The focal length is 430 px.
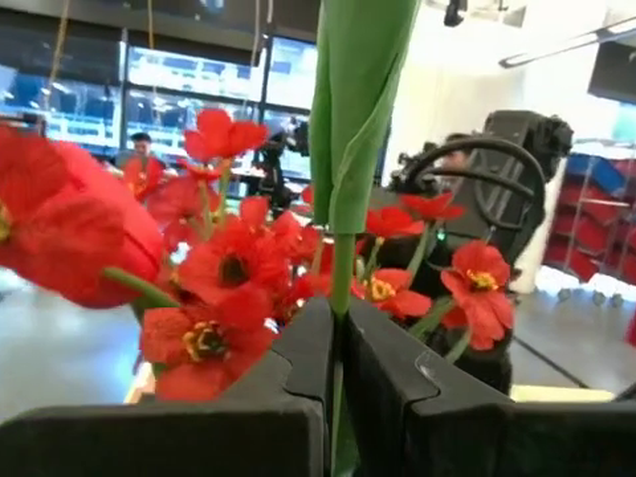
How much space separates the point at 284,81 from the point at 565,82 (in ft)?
8.90

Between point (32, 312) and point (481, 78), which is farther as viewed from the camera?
point (481, 78)

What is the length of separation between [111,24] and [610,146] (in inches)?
191.95

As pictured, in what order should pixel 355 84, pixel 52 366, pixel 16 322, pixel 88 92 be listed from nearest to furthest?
pixel 355 84, pixel 52 366, pixel 16 322, pixel 88 92

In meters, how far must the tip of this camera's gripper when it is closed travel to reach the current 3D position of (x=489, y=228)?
0.30

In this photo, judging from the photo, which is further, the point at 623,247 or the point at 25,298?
the point at 623,247

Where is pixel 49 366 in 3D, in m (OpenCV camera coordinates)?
(-1.359, 0.648, 2.087)

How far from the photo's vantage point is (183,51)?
156.96 inches

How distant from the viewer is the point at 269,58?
424.5 centimetres

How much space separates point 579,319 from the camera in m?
3.99

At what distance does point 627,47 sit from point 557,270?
2496 millimetres

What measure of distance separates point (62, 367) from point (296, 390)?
8.154 ft

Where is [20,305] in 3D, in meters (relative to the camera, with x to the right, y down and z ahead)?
(-1.954, 0.440, 2.700)

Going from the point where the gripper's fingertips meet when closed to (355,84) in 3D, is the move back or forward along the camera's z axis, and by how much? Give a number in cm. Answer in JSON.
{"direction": "back", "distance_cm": 2.2}

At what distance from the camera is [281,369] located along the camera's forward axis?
6.7 centimetres

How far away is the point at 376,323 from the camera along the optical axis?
88mm

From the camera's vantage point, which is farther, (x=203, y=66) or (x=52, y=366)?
(x=203, y=66)

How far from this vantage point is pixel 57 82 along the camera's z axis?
3736mm

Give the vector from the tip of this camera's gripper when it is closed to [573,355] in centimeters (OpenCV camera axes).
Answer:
(179.6, 81.0, 298.5)

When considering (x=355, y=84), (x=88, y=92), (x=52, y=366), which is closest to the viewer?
(x=355, y=84)

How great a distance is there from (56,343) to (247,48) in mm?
3153

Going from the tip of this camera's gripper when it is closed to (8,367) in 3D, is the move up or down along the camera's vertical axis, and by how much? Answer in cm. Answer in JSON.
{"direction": "down", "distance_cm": 61.3}

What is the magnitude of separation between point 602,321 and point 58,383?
172.14 inches

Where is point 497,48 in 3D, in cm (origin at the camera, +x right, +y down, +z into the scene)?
(175.6, -186.5, 428.9)

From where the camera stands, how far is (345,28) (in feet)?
0.28

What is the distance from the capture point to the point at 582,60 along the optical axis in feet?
13.74

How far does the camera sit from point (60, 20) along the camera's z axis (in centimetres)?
368.2
